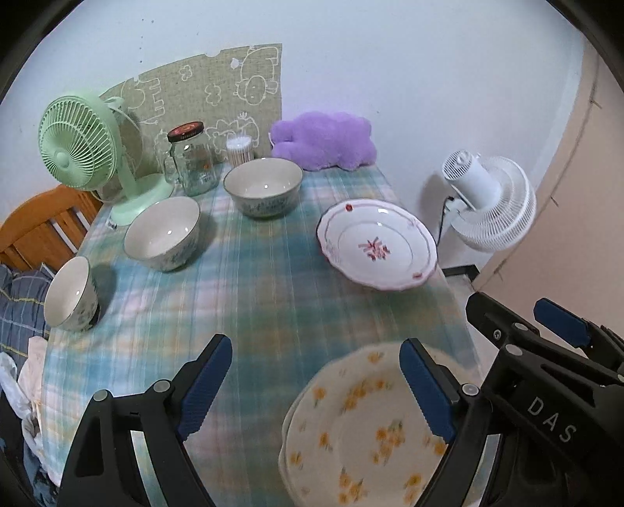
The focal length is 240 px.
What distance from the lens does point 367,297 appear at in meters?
0.305

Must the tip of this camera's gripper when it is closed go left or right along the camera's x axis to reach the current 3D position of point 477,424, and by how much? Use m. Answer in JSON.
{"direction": "right", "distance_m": 0.050}

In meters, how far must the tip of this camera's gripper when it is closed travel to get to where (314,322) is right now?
0.155

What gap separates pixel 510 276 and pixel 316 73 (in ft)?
3.911

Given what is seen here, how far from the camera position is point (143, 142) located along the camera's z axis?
0.403 m

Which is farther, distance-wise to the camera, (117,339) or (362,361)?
(117,339)

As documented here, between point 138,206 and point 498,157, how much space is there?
0.917 m

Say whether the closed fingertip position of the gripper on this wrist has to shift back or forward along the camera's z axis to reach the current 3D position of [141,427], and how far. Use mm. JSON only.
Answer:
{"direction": "back", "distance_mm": 76}

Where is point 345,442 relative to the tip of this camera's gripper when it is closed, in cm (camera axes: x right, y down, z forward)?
(3.0, 12.6, 5.4)

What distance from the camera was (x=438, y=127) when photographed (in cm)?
50.4

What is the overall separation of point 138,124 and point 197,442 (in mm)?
623

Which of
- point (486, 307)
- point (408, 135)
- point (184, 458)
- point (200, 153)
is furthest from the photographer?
point (408, 135)

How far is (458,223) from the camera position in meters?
0.571

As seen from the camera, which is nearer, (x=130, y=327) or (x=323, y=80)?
(x=130, y=327)

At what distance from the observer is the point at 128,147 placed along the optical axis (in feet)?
1.293

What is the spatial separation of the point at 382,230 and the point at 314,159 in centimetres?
21.4

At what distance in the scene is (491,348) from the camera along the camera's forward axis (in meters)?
0.964

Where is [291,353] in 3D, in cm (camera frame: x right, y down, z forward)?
(-2.6, 9.2, 25.9)

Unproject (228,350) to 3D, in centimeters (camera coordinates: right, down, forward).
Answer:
(-4.1, 3.8, 10.5)

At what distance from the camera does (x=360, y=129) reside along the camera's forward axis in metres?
0.442

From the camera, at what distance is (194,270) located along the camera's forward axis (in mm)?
320

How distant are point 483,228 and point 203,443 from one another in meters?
0.693

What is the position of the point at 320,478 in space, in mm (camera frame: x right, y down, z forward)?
(5, 177, 149)

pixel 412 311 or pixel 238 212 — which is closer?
pixel 412 311

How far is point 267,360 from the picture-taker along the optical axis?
9.95 inches

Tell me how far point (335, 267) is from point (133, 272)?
32.7cm

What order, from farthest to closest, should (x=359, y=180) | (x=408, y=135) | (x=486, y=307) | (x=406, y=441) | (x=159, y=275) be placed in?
(x=408, y=135)
(x=359, y=180)
(x=159, y=275)
(x=406, y=441)
(x=486, y=307)
